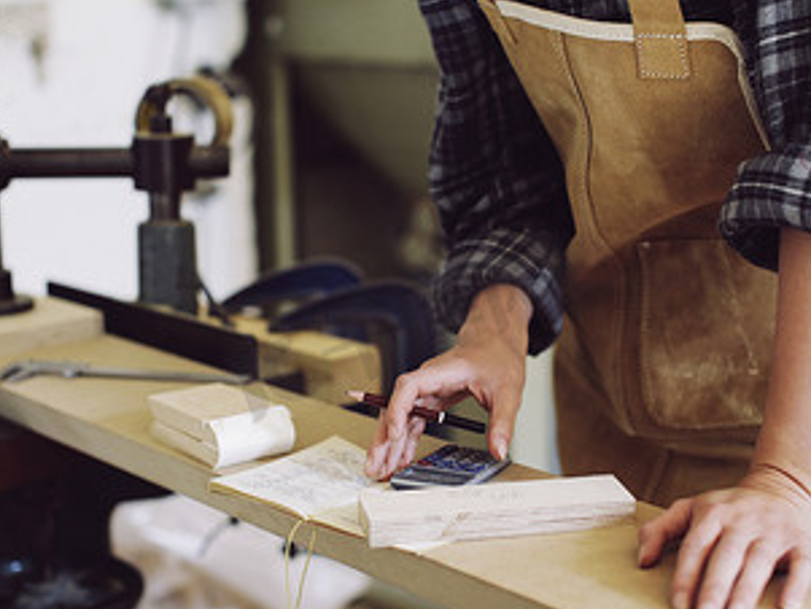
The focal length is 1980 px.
how long is the metal lever at 103,373 actually, not in the image
I need it in feet. Roughly is fine.
It comes to about 1 foot.
Estimate depth: the paper note. I need it in feet. Roughly is fine.
Close to 6 feet.
Compare the depth of the metal lever at 103,373 and the wooden plank at 494,510; which is closer to the camera?
The wooden plank, I think.
